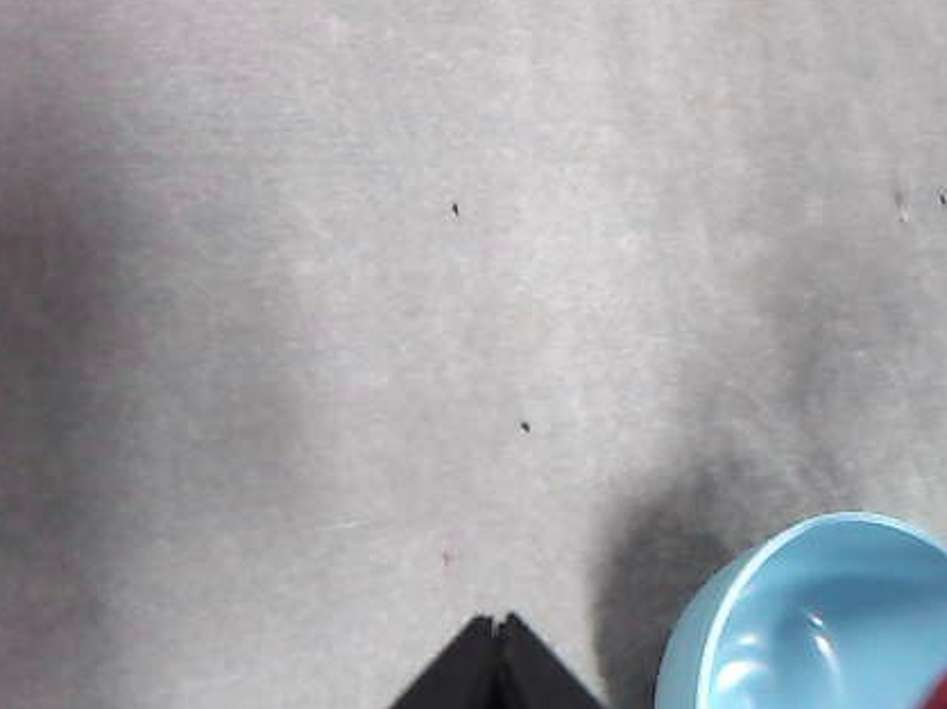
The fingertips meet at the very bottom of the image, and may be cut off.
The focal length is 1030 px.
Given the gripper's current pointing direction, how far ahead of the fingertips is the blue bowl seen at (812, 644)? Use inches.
7.7 in.
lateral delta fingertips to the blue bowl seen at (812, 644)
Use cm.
10.5 cm right.
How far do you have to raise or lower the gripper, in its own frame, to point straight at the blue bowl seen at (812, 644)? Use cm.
11.4 cm down.
